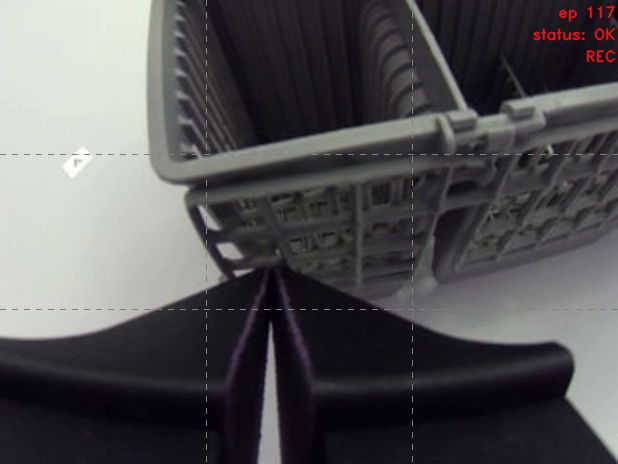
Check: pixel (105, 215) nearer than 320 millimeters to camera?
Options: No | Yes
Yes

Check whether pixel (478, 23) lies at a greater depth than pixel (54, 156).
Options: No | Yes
No

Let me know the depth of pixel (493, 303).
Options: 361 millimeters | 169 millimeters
169 millimeters

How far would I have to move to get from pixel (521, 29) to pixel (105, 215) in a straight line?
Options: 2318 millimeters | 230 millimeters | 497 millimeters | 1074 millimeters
230 millimeters

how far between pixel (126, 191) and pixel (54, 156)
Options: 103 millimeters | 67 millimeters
67 millimeters

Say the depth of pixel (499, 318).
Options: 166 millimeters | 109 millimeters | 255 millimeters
166 millimeters

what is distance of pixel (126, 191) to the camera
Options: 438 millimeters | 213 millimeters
213 millimeters

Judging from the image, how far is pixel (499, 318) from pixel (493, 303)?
7 millimeters.

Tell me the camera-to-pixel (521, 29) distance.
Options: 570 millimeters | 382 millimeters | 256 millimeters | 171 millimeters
171 millimeters

